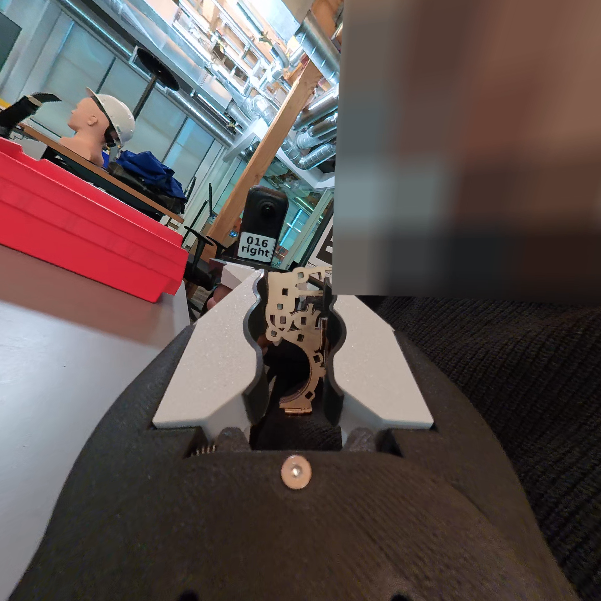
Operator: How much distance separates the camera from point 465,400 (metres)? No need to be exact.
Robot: I'd estimate 0.07 metres.
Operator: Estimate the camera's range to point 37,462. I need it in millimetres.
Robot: Maybe 135 millimetres.
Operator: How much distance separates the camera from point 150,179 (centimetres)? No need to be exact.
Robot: 139 centimetres, roughly.
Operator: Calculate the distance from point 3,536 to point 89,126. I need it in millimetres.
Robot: About 1893 millimetres apart.
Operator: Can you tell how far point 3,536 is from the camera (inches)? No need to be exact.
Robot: Somewhere near 4 inches.
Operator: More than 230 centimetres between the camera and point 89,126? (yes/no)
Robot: No.
